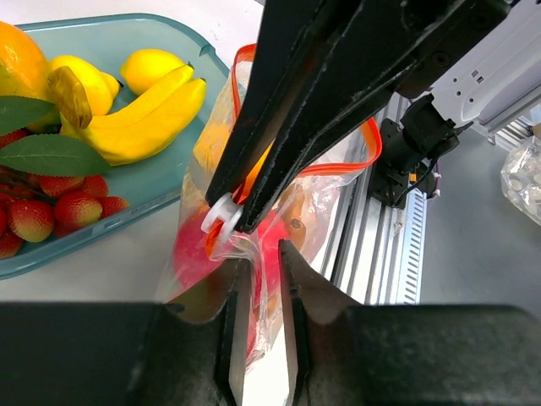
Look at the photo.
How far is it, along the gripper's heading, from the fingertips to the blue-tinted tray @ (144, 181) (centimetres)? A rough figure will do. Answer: Roughly 20cm.
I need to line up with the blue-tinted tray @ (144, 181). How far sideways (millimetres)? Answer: 156mm to the left or so.
